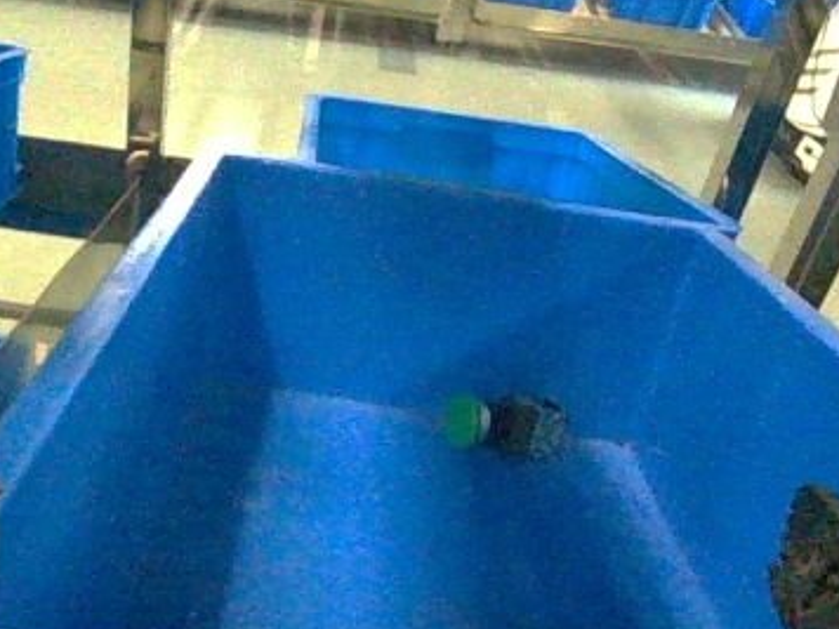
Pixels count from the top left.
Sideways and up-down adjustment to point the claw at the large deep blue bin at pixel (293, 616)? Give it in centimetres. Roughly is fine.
left: 1, down: 32
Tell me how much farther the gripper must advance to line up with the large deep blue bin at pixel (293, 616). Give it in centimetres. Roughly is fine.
27
